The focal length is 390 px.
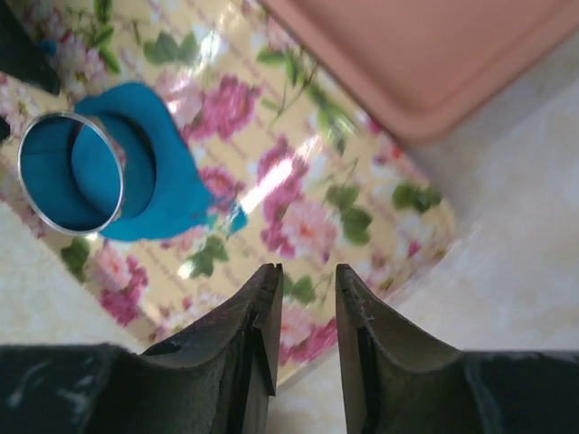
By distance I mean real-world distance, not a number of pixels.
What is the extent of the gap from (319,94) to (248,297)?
132mm

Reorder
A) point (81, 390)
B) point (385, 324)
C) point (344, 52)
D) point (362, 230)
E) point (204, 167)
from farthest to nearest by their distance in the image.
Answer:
point (204, 167)
point (362, 230)
point (344, 52)
point (385, 324)
point (81, 390)

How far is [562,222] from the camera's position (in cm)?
18.3

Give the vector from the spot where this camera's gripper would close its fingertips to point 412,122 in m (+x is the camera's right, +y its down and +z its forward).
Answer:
(0.044, -0.061, 0.011)

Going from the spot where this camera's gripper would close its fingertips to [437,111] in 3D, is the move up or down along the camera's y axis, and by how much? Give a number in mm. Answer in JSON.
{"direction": "up", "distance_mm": 65}

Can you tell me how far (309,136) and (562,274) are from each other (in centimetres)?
14.9

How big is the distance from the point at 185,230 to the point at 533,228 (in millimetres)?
198

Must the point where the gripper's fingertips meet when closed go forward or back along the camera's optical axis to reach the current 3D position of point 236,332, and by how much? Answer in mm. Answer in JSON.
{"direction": "back", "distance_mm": 65}

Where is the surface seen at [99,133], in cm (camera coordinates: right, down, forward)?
(-10.1, -4.5, 21.5)

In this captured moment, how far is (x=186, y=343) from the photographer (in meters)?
0.08

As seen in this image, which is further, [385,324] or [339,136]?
[339,136]

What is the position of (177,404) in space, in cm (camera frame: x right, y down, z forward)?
(-1.4, 2.3, 4.9)

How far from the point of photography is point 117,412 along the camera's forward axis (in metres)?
0.04

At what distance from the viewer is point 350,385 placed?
90mm

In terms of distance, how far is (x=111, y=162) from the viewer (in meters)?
0.25

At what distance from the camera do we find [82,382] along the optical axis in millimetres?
33

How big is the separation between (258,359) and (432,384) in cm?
5.8

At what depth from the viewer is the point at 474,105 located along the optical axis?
14.9 centimetres

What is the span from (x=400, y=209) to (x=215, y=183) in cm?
10.8

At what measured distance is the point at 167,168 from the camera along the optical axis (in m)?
0.24

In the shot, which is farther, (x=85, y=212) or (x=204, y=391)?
(x=85, y=212)

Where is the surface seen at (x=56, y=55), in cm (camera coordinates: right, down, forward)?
(-14.4, -10.0, 25.1)

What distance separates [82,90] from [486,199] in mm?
246

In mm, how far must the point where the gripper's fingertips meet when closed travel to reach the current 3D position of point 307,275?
84

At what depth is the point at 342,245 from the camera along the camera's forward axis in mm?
220

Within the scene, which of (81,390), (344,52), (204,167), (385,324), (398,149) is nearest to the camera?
(81,390)

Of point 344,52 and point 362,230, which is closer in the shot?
point 344,52
